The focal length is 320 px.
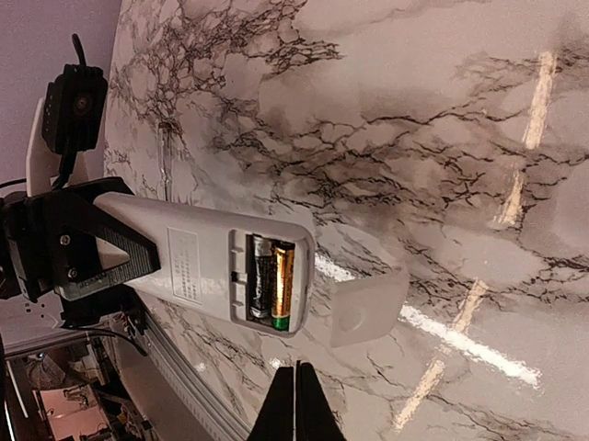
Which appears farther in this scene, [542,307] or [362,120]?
[362,120]

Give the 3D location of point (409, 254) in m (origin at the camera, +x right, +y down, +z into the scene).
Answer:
(0.067, 0.020, 0.166)

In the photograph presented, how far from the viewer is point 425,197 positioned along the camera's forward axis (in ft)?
0.510

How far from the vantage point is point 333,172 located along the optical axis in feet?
0.639

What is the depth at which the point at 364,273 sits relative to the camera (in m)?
0.188

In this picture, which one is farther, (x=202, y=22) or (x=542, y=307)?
(x=202, y=22)

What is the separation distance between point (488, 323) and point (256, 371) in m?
0.223

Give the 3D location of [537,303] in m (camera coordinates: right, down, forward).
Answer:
(0.122, 0.042, 0.118)

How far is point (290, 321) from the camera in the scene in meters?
0.134

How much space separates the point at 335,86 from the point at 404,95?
47 mm

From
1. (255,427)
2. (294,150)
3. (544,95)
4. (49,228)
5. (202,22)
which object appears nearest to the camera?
(255,427)

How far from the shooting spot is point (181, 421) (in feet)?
1.613

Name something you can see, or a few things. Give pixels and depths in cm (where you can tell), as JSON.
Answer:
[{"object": "marble table", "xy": [414, 118], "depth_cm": 15.3}, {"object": "small white cover", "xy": [367, 308]}, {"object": "remote control", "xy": [198, 261], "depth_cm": 14.1}]

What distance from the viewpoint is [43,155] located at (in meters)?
0.160

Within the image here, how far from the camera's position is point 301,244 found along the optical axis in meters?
0.123

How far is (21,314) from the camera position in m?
0.366

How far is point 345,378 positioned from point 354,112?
0.598 feet

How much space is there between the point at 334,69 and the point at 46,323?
551 mm
